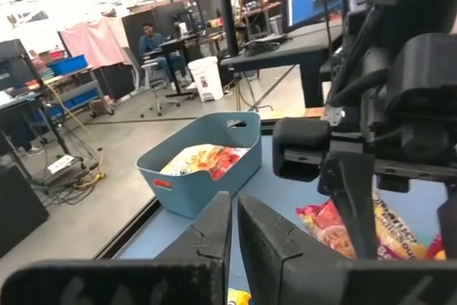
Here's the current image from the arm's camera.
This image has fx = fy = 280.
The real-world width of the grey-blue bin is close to 280 mm.
